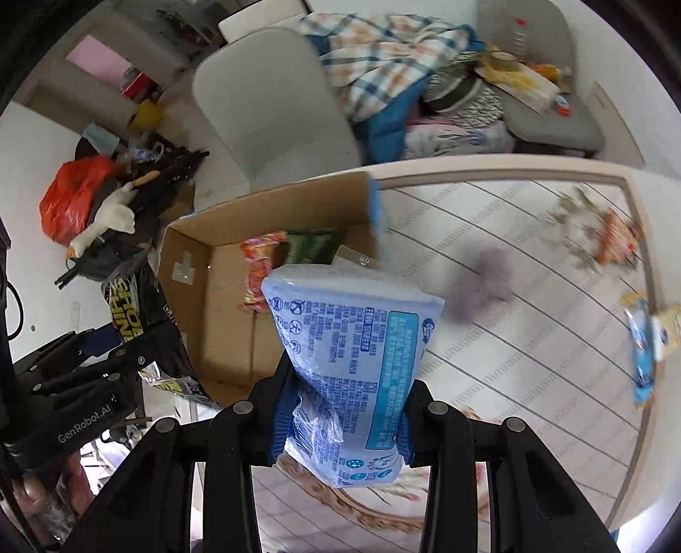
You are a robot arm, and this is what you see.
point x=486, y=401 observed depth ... 25.6 centimeters
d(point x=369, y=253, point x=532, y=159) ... 28.4 centimeters
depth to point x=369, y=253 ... 33.1 centimeters
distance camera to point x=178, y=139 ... 194.2 centimeters
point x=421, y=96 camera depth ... 64.9 centimeters
